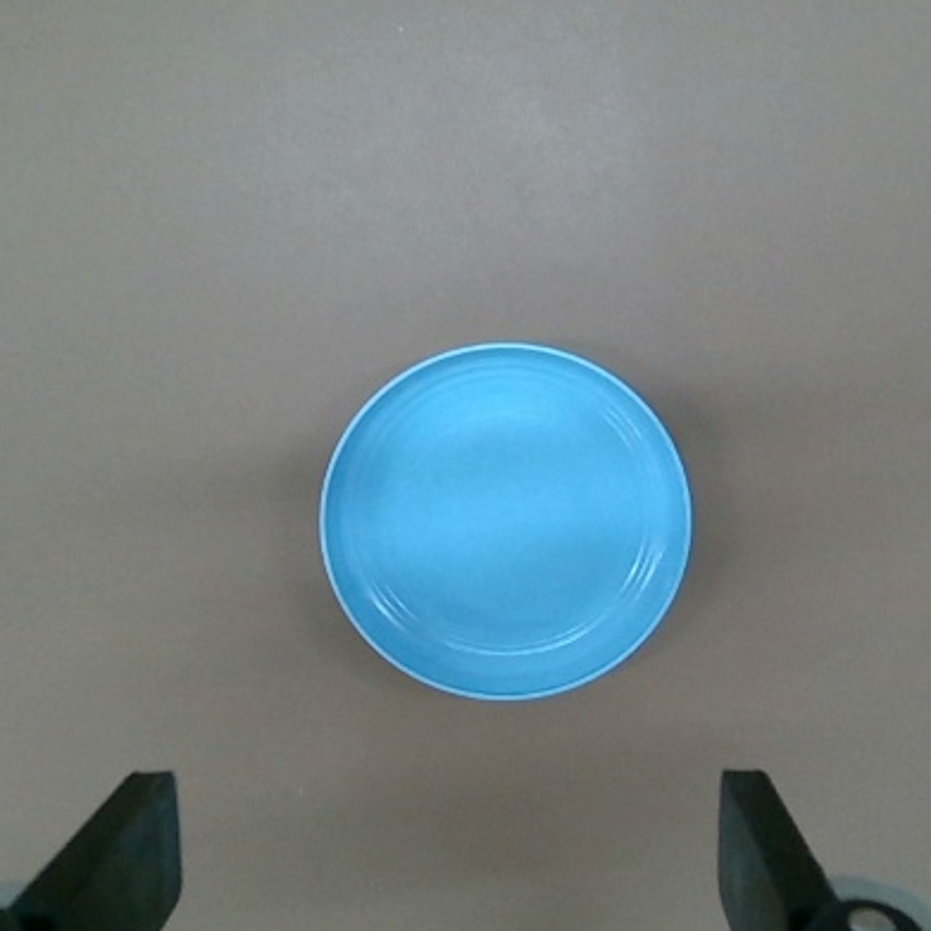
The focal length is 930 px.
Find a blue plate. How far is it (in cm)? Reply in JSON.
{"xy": [510, 510], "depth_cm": 50.9}
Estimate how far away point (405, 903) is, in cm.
56.2
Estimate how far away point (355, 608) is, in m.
0.501
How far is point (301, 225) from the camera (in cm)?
48.5
